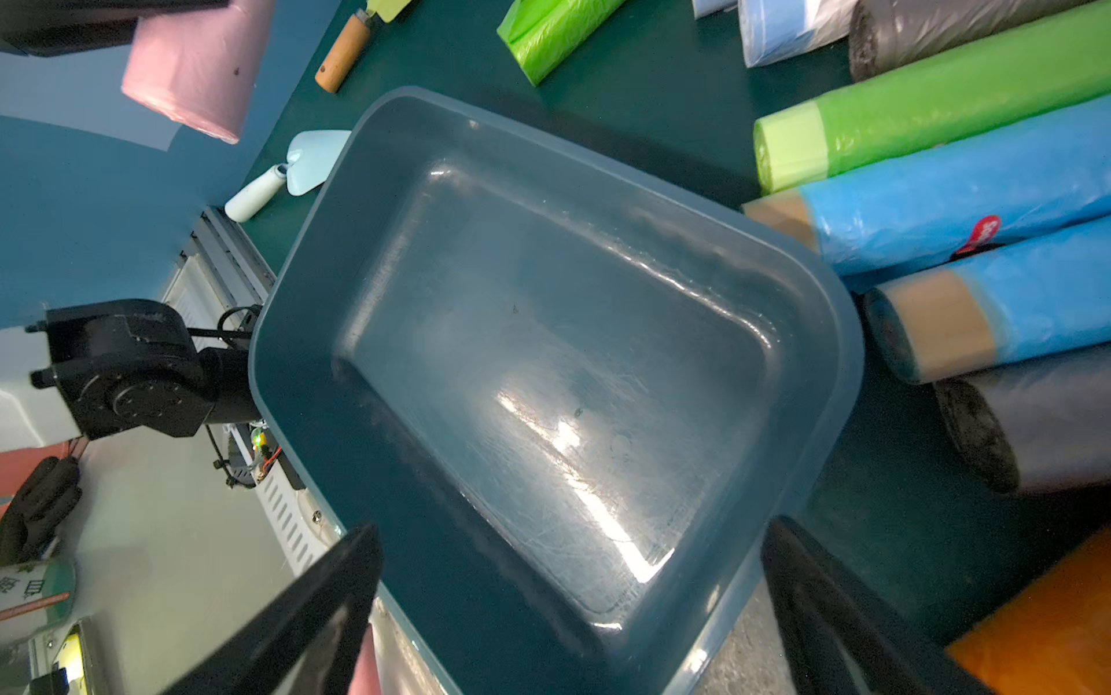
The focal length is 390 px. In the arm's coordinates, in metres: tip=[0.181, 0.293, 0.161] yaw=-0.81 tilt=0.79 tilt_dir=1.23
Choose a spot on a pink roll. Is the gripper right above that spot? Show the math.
Pink roll: pixel (194, 59)
Spot straight below the gripper: (670, 483)
Error right in the image ~ -0.161 m
Error up in the image ~ 0.171 m
Image right, in the arm's axes = (cos(yaw), sin(yaw)) = (cos(-0.81), sin(-0.81)) = (0.689, -0.724)
Image up, in the arm's axes = (-sin(yaw), cos(yaw)) = (0.724, 0.689)
Move = error right * image right + error up * image up = -0.161 * (0.689, -0.724) + 0.171 * (0.724, 0.689) = (0.013, 0.234) m
Goal = tip + move = (0.181, 0.293) + (0.013, 0.234) = (0.194, 0.527) m
Distance to move = sqrt(0.013**2 + 0.234**2) = 0.234 m
Lined up (within 0.02 m)? 0.234 >= 0.02, so no
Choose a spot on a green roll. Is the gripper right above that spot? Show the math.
Green roll: pixel (1004, 83)
Spot straight below the gripper: (670, 483)
Error right in the image ~ 0.156 m
Error up in the image ~ 0.166 m
Image right, in the arm's axes = (cos(yaw), sin(yaw)) = (cos(-0.81), sin(-0.81)) = (0.689, -0.724)
Image up, in the arm's axes = (-sin(yaw), cos(yaw)) = (0.724, 0.689)
Move = error right * image right + error up * image up = 0.156 * (0.689, -0.724) + 0.166 * (0.724, 0.689) = (0.228, 0.001) m
Goal = tip + move = (0.181, 0.293) + (0.228, 0.001) = (0.409, 0.294) m
Distance to move = sqrt(0.228**2 + 0.001**2) = 0.228 m
Lined up (within 0.02 m)? 0.228 >= 0.02, so no
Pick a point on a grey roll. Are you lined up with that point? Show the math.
Grey roll: pixel (897, 30)
Spot straight below the gripper: (670, 483)
Error right in the image ~ 0.125 m
Error up in the image ~ 0.205 m
Image right, in the arm's axes = (cos(yaw), sin(yaw)) = (cos(-0.81), sin(-0.81)) = (0.689, -0.724)
Image up, in the arm's axes = (-sin(yaw), cos(yaw)) = (0.724, 0.689)
Move = error right * image right + error up * image up = 0.125 * (0.689, -0.724) + 0.205 * (0.724, 0.689) = (0.235, 0.051) m
Goal = tip + move = (0.181, 0.293) + (0.235, 0.051) = (0.416, 0.344) m
Distance to move = sqrt(0.235**2 + 0.051**2) = 0.240 m
Lined up (within 0.02 m)? 0.240 >= 0.02, so no
